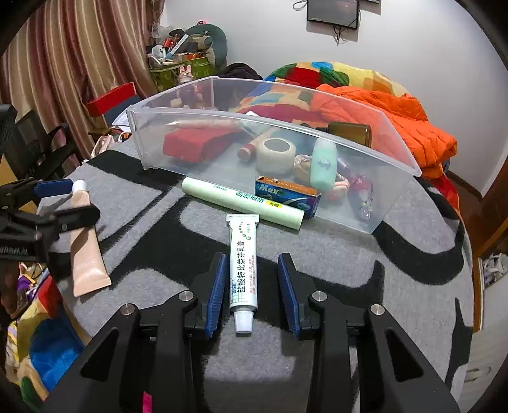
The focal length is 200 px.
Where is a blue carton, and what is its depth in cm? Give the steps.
Pixel: (286, 192)
Opposite edges: (257, 179), (317, 208)
Apparent span = √((317 - 257)² + (208 - 179)²) = 67 px
True span ≈ 5.0 cm
Distance = focal length × true span / apparent span = 200 × 5.0 / 67 = 14.9 cm
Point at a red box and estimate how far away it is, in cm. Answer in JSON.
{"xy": [190, 145], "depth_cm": 15.6}
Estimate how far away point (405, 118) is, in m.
0.40
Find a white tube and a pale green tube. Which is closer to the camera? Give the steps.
White tube: at (243, 264), depth ≈ 11.2 cm
Pale green tube: at (241, 203), depth ≈ 15.0 cm
Comparison: 11.2 < 15.0
Closer: white tube
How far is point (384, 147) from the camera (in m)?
0.16
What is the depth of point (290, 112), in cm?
24.5
